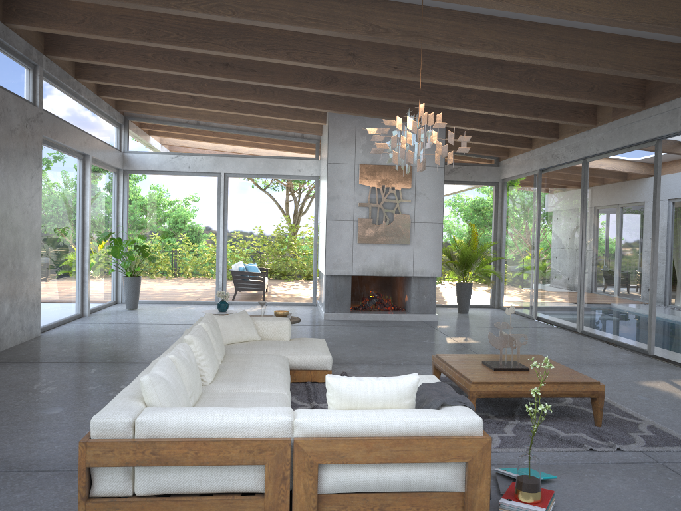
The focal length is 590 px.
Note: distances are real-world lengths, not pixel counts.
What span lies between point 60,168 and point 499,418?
735cm

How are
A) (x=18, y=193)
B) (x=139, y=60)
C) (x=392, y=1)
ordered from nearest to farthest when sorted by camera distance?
(x=392, y=1) < (x=18, y=193) < (x=139, y=60)

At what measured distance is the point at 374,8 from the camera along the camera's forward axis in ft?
19.5

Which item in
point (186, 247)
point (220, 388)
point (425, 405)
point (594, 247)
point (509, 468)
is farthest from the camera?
point (186, 247)

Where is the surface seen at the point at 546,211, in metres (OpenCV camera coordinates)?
(3.70, -0.78, 10.56)

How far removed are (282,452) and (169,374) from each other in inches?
33.1

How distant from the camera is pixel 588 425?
4.50m

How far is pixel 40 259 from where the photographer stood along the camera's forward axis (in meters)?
7.88

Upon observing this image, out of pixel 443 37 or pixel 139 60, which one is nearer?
pixel 443 37

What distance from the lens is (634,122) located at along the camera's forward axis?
25.4ft

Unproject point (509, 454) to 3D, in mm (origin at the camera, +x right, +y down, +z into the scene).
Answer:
(1110, 1302, 3868)

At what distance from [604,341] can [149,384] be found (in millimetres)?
7251

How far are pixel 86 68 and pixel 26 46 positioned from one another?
176cm

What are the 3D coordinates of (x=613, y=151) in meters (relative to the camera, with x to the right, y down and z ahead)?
(3.90, -1.49, 8.44)

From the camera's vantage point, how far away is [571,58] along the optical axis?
6.14m

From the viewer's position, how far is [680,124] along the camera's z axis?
6827 mm

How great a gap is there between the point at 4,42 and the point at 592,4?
6.29 metres

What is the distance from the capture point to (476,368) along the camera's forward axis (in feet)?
15.8

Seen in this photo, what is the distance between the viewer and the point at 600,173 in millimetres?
8803

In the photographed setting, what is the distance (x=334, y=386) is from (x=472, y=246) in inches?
351

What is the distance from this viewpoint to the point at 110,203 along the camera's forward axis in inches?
449

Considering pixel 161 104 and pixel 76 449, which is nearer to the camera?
pixel 76 449

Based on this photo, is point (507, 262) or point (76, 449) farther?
point (507, 262)
